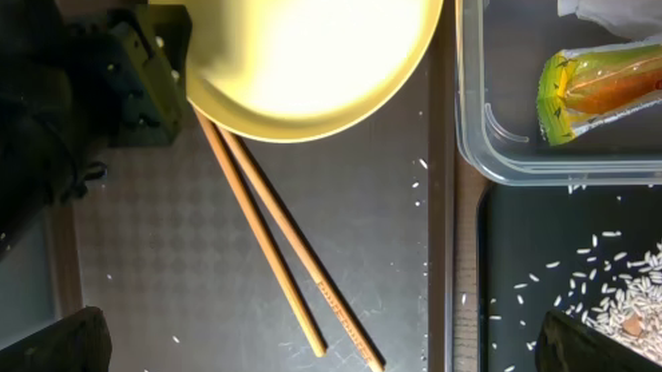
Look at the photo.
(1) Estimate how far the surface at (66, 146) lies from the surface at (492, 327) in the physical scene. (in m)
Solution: roughly 0.26m
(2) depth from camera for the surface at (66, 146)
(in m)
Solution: Somewhere near 0.19m.
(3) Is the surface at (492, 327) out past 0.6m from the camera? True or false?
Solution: false
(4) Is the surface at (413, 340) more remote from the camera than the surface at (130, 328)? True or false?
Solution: false
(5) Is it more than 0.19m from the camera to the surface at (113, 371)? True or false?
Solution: true
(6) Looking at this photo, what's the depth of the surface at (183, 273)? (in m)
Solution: It's about 0.32m away.
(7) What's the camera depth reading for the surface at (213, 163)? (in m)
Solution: Its depth is about 0.30m.
